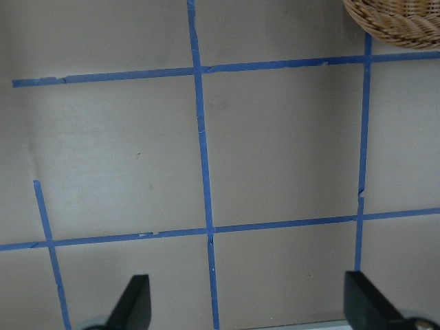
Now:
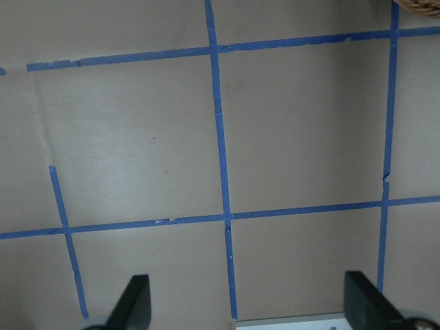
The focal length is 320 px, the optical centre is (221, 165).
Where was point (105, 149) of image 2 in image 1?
[90, 164]
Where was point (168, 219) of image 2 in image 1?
[151, 233]
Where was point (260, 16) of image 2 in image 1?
[242, 40]
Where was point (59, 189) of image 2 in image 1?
[43, 203]
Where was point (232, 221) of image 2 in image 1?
[215, 234]
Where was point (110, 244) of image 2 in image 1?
[93, 257]
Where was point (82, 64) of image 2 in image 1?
[68, 81]
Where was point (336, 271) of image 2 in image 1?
[315, 282]
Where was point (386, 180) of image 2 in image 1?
[361, 196]
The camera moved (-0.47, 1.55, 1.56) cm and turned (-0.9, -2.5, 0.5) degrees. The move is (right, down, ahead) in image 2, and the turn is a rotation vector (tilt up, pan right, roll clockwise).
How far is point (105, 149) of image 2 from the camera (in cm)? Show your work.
Match in image 1: (90, 164)
Lens distortion: small
Without the rotation = (90, 164) rotated by (0.9, 2.5, -0.5) degrees = (106, 160)
Parallax in y = 160 − 149 = 11 px
Pixels from centre = 160 − 165 = -5 px
Depth = (focal length × move down − pixels from centre × move ahead) / parallax = (320 × 1.55 − (-5) × 1.56) / 11 = (496 − (-7.8)) / 11 = 503.8 / 11 = 45.8 cm
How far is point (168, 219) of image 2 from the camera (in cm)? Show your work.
Match in image 1: (151, 233)
Lens distortion: small
Without the rotation = (151, 233) rotated by (0.9, 2.5, -0.5) degrees = (166, 228)
Parallax in y = 228 − 219 = 9 px, too small to triangulate
Depth by eye ≈ 48.1 cm
